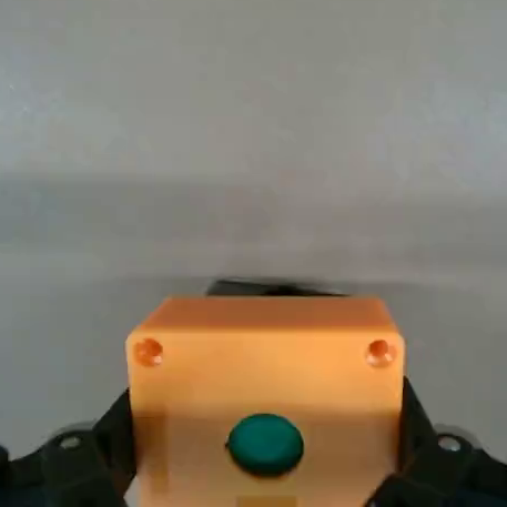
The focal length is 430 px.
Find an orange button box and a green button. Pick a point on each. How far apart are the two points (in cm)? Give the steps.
Orange button box: at (265, 364), depth ≈ 11.7 cm
Green button: at (263, 443), depth ≈ 12.0 cm
Gap in the image plane ≈ 2.3 cm
Depth gap = 12.0 - 11.7 = 0.3 cm
Distance = sqrt(gap in the image plane^2 + depth gap^2) = sqrt(2.3^2 + 0.3^2) = 2.3 cm
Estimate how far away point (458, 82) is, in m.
0.183
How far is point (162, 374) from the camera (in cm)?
11.7
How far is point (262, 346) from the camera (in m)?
0.116
